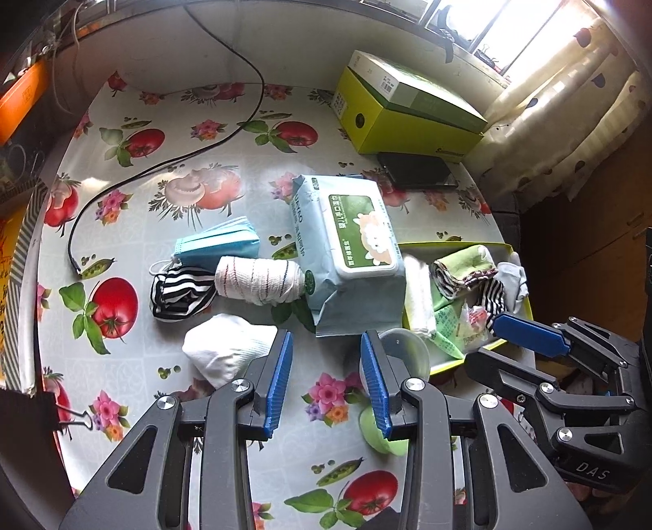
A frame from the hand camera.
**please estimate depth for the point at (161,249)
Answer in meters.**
0.235 m

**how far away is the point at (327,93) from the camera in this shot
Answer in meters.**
0.413 m

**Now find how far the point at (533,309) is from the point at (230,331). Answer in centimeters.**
116.1 cm

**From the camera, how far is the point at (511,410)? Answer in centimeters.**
28.5 cm

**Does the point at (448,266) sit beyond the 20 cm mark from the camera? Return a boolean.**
True

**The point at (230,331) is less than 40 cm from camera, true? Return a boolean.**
True

